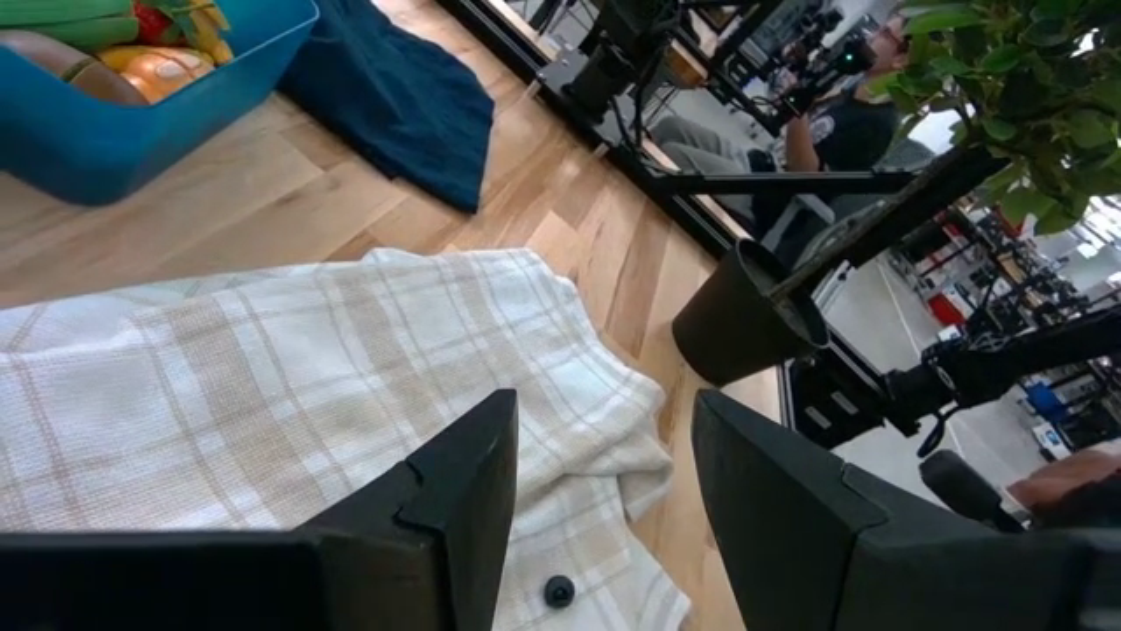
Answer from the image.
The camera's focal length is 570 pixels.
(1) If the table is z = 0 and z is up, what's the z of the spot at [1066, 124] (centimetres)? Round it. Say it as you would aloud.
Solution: thirty-one centimetres
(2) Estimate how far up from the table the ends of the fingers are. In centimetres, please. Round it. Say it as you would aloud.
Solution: eighteen centimetres
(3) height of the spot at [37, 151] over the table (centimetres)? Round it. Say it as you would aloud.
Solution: three centimetres
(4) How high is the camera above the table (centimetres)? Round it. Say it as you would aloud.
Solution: twenty-five centimetres
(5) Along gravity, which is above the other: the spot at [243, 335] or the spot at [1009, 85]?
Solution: the spot at [1009, 85]
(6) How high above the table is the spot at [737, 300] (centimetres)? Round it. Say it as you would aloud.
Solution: eight centimetres
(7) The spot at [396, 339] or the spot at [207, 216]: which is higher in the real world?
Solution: the spot at [396, 339]
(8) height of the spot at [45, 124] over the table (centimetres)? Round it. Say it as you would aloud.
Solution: five centimetres
